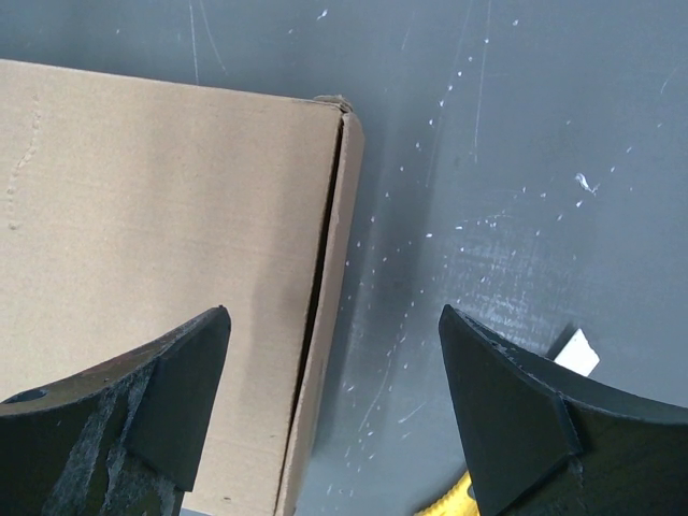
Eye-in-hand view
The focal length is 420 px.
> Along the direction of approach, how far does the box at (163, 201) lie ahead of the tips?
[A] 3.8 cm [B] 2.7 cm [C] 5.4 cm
C
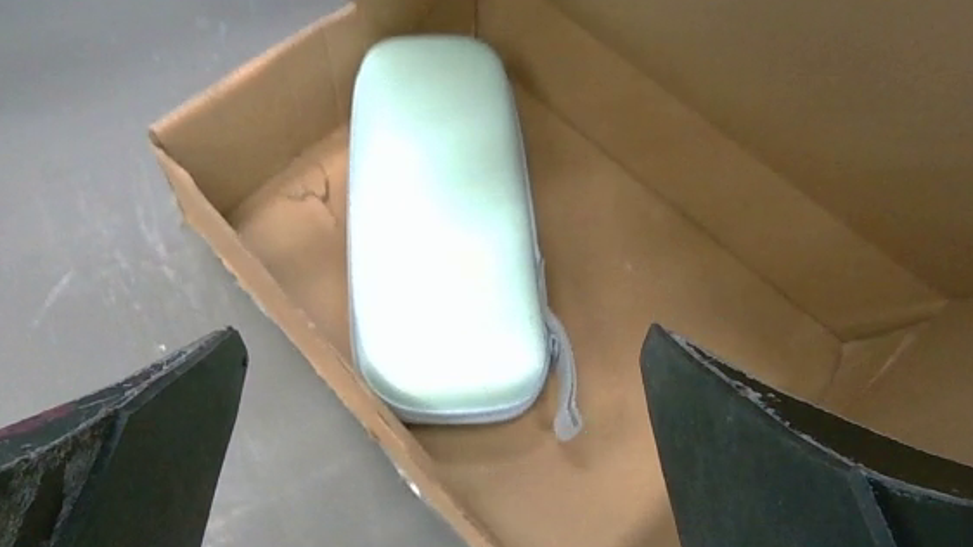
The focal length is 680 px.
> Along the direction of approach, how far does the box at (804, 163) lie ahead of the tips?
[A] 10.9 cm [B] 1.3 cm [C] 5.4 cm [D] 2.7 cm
A
